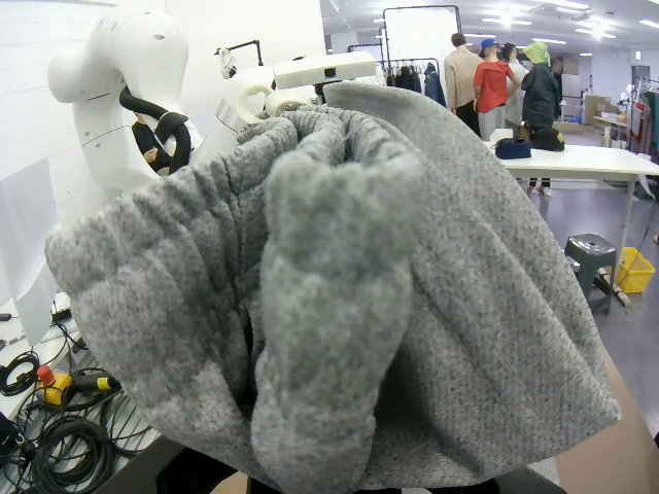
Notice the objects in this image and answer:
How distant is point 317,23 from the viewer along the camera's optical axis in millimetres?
3499

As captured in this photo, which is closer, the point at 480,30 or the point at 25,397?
the point at 25,397

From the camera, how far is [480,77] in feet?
10.717

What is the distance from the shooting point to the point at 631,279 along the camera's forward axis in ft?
5.870

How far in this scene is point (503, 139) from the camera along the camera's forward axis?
164.1 cm

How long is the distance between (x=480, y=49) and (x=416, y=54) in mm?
788

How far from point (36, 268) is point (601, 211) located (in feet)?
13.631

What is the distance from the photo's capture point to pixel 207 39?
2.969 meters

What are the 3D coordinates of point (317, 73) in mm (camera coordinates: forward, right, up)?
(252, -9, 135)

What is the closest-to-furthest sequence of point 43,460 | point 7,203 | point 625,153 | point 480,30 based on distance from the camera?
1. point 43,460
2. point 7,203
3. point 625,153
4. point 480,30

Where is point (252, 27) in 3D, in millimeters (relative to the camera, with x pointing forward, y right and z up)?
(3124, -751, 2250)

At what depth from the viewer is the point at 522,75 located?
334.9cm

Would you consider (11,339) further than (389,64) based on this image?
No

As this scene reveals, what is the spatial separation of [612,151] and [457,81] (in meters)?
2.224

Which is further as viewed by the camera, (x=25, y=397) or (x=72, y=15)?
(x=72, y=15)

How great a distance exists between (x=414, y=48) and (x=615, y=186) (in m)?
3.011

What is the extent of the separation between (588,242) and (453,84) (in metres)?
2.653

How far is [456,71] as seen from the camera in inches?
139.67

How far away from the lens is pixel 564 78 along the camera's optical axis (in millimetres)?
5167

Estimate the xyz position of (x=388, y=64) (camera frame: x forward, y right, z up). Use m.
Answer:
(3.942, 0.693, 2.258)

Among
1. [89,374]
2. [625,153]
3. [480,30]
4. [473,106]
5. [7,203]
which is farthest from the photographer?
[480,30]

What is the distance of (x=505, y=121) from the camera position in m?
3.468

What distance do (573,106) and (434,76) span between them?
3735 millimetres
